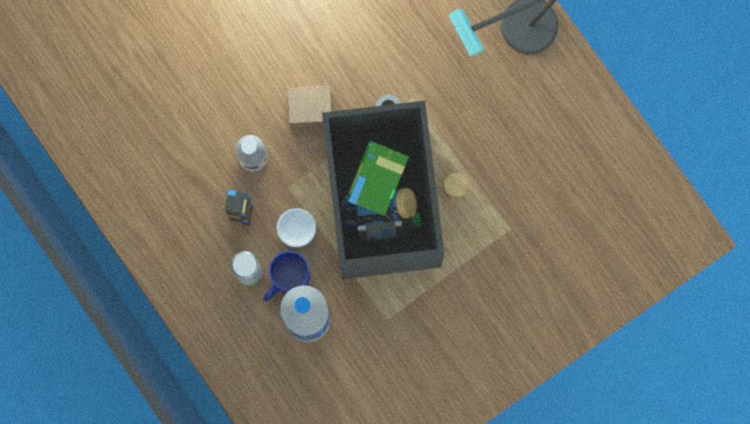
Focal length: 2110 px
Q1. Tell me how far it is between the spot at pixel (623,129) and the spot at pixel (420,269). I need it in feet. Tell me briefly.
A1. approx 1.6 ft

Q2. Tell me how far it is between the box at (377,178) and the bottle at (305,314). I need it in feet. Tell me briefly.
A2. approx 1.0 ft

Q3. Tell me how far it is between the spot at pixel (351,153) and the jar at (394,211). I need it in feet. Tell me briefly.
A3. approx 0.8 ft

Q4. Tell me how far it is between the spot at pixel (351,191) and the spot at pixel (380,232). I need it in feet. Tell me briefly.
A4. approx 0.6 ft

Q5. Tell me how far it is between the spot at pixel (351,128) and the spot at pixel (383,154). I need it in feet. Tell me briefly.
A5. approx 0.6 ft

